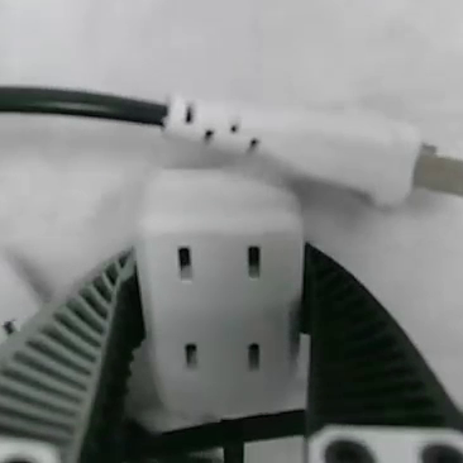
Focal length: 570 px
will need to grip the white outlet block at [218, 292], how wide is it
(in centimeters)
Approximately 2.8 cm.
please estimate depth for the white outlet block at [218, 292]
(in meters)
Approximately 0.099 m.
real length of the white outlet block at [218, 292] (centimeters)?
Approximately 4.8 cm.
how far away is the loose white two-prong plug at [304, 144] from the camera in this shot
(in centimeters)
Approximately 9.8 cm.
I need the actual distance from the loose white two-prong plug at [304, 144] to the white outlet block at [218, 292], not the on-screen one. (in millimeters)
Approximately 30 mm.
